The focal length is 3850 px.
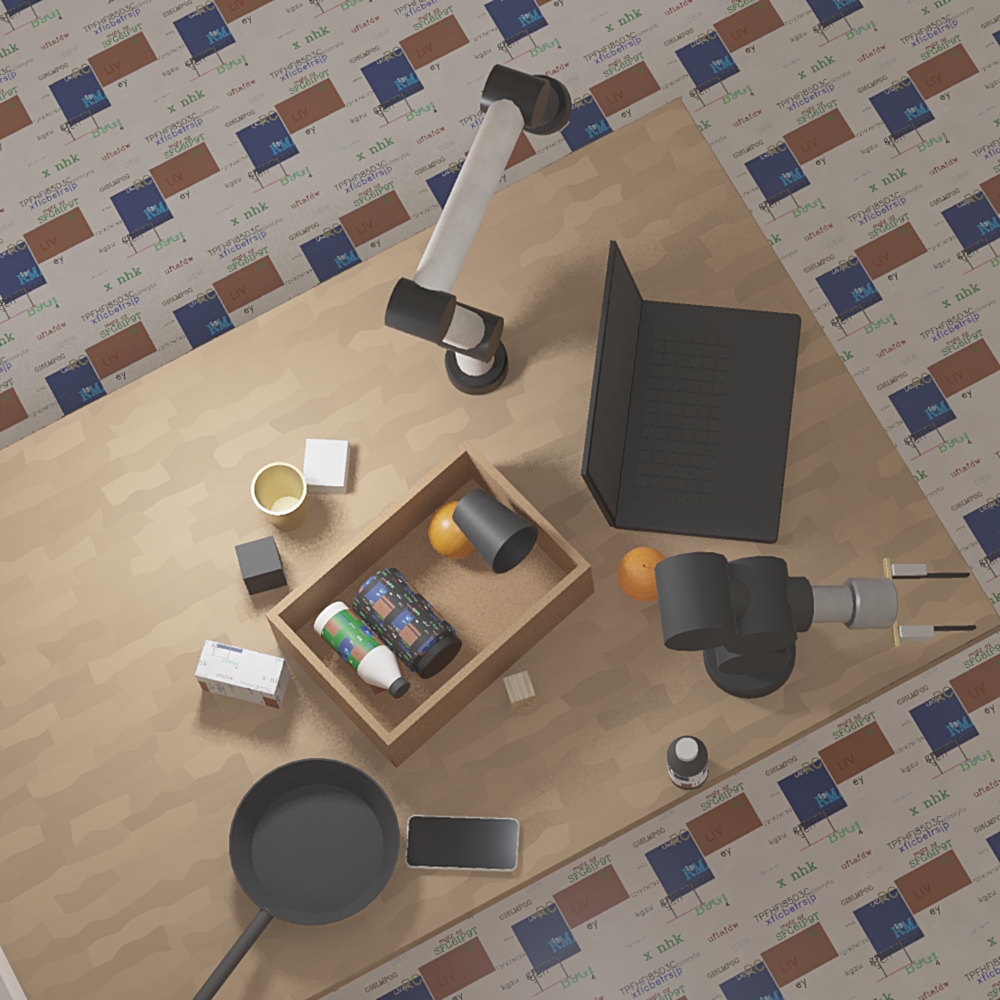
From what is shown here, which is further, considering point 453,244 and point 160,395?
point 160,395

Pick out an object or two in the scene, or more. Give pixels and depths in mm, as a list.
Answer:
- bottle (360,649): 5365 mm
- pan (308,849): 5389 mm

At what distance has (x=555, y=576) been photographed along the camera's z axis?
5.499 m

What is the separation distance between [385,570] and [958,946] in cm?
115.7

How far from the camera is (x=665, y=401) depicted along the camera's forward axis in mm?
5565

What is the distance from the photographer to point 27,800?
5.445m

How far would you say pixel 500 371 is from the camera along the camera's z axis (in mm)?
5573

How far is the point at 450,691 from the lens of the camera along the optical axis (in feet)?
17.504

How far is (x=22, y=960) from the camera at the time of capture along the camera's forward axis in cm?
536.8

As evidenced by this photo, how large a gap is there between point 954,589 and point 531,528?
0.609 m

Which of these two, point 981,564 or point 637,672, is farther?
point 981,564

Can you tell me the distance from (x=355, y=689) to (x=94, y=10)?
160.5cm

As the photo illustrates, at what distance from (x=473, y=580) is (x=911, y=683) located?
0.887 m

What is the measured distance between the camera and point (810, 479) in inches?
217.49

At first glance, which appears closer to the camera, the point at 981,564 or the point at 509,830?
the point at 509,830

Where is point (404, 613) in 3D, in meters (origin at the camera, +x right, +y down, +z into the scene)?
(-0.133, 0.158, 5.366)

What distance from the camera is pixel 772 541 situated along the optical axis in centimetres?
548.6

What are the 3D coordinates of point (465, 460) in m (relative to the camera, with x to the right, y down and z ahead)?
(-0.049, -0.056, 5.477)
